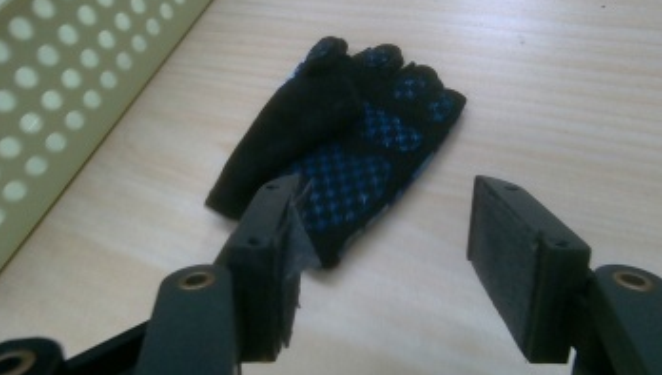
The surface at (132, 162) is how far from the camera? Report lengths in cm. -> Approximately 23.3 centimetres.
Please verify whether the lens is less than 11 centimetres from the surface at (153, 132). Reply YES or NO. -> NO.
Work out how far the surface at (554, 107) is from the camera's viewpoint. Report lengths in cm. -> Approximately 19.2 centimetres.
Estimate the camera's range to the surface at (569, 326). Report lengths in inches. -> Approximately 2.8 inches.
